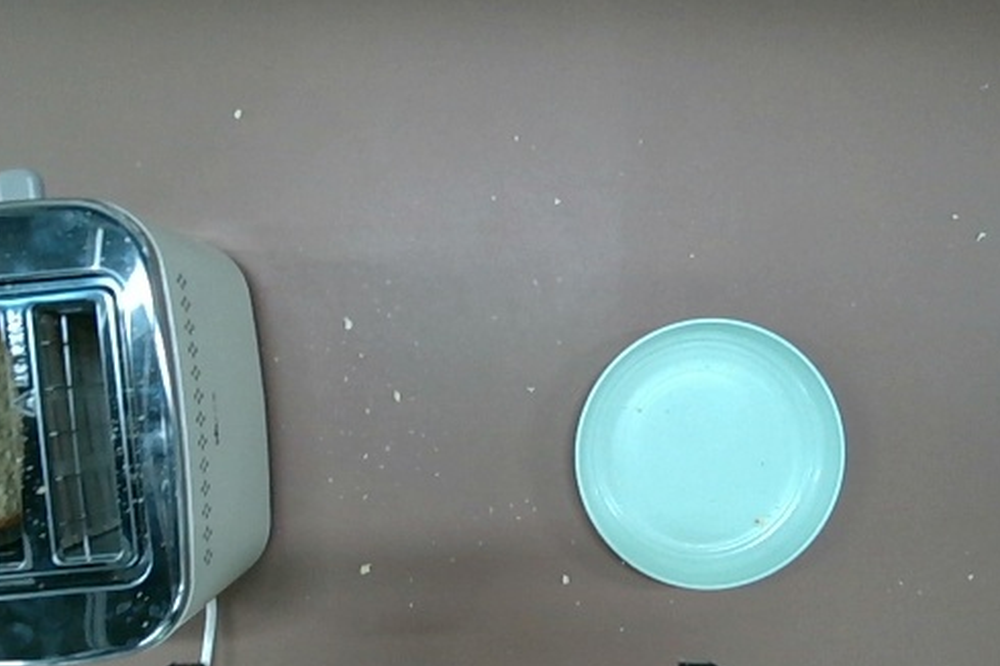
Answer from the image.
Toward the blue plate at column 709, row 438, how far does the toaster at column 125, row 319 need to go in each camera direction: left/right, up/down, forward/back?
35.2 cm right, 7.5 cm down and 17.9 cm forward

Is the blue plate at column 709, row 438 narrow enough for the fingers, given they open to 31 cm?
Yes

